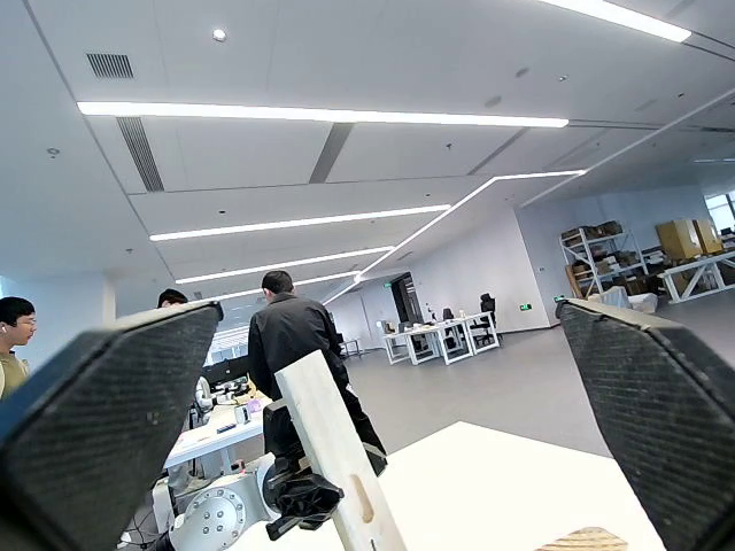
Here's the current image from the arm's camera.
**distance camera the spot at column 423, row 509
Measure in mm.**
I'd say 626 mm.

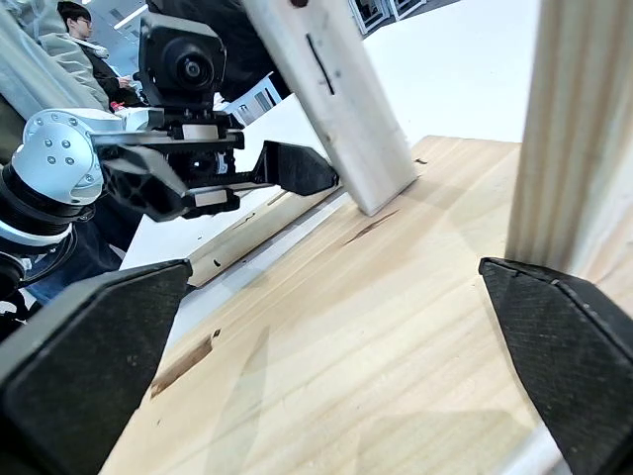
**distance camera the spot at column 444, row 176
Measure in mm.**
I'd say 186 mm.

